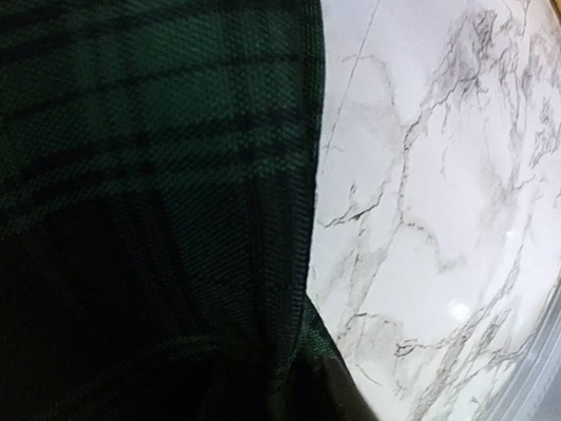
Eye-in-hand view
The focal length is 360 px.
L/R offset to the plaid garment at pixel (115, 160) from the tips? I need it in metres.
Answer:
0.043 left
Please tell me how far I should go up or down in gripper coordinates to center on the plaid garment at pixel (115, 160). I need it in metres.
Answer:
0.056 up
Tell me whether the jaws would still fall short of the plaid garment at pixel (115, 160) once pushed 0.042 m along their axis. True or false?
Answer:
false
